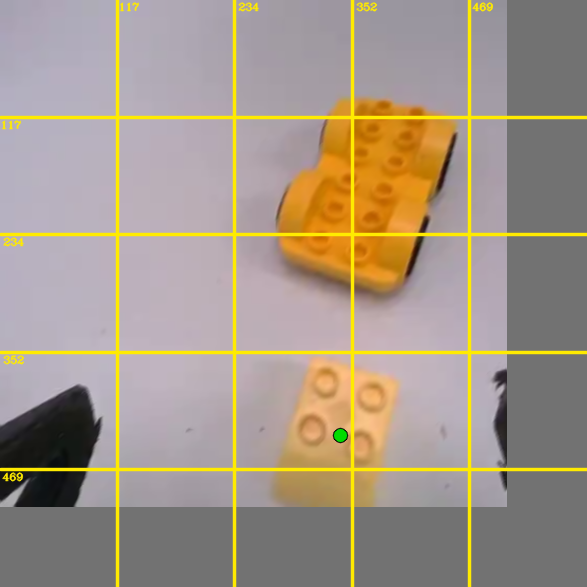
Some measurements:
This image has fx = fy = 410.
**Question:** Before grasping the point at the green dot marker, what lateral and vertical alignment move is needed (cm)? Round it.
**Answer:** 1cm right, 3cm down

